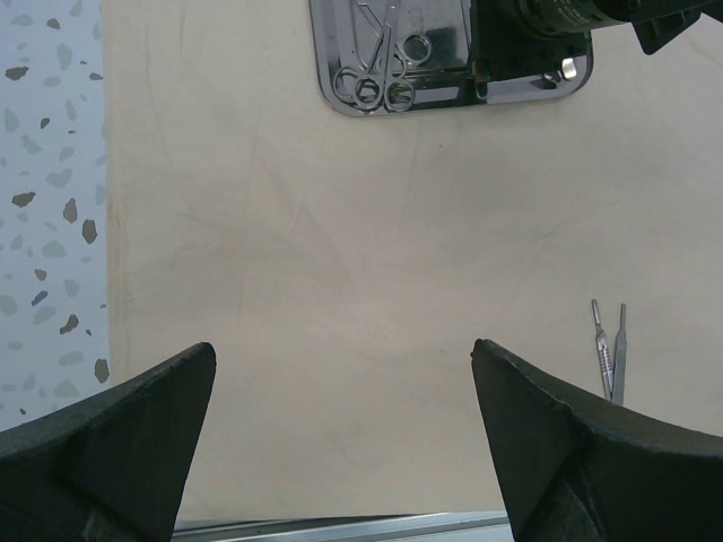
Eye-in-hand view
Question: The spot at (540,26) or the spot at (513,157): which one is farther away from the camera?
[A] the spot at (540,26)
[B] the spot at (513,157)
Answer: B

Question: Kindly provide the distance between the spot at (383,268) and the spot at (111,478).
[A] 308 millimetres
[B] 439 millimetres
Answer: A

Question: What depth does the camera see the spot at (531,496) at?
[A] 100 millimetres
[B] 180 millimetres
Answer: A

